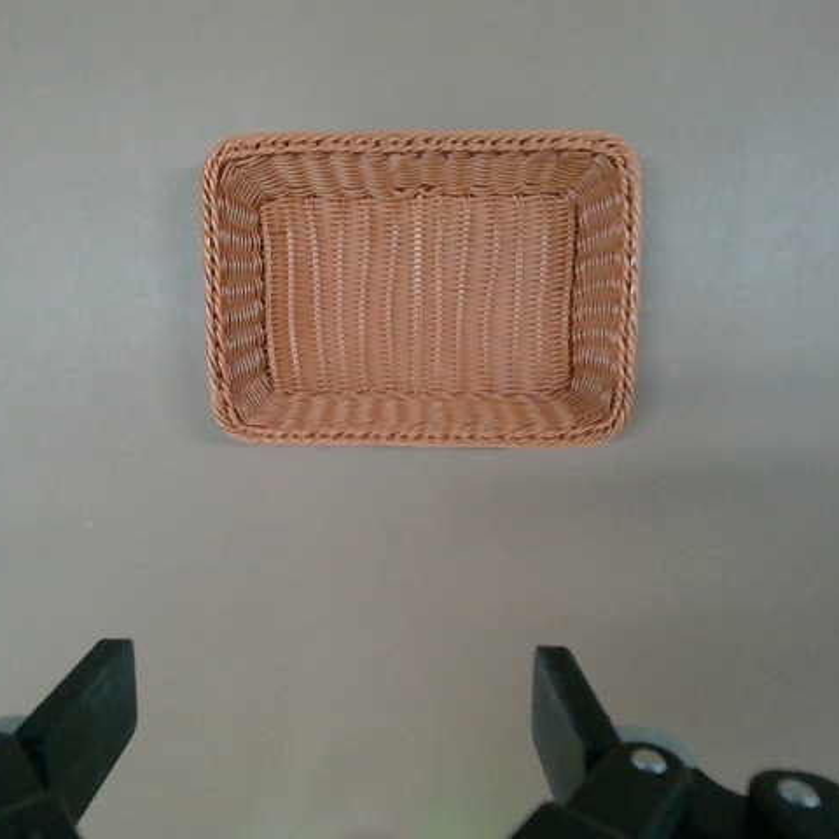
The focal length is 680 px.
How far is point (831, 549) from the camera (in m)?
0.623
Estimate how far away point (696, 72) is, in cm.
56.6
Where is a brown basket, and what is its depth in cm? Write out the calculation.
Pixel: (416, 289)
Endpoints: (207, 289), (637, 289)
Apparent size = 637 − 207 = 430 px
True size ≈ 34.4 cm
Distance from the camera = focal length × true size / apparent size = 680 × 34.4 / 430 = 54.4 cm
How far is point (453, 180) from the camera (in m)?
0.569
